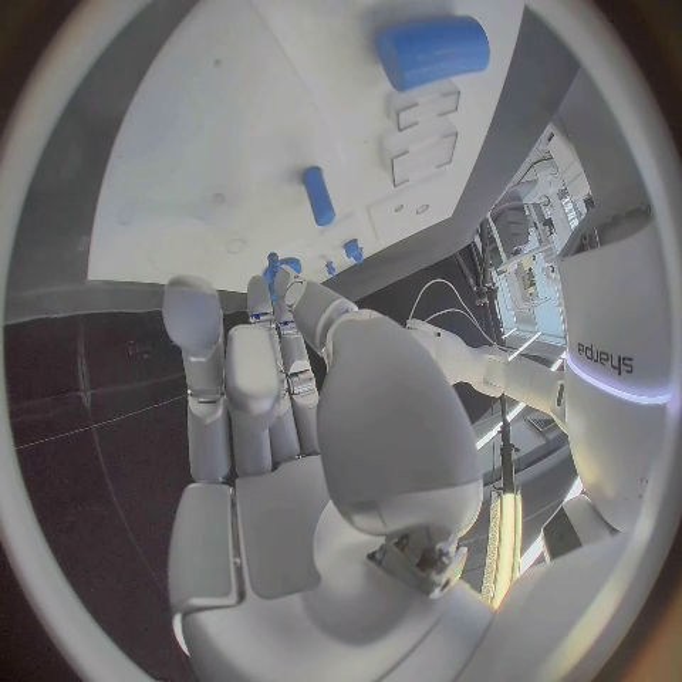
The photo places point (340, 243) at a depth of 28.6cm.
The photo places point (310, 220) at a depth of 20.8cm.
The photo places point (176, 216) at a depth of 11.6cm.
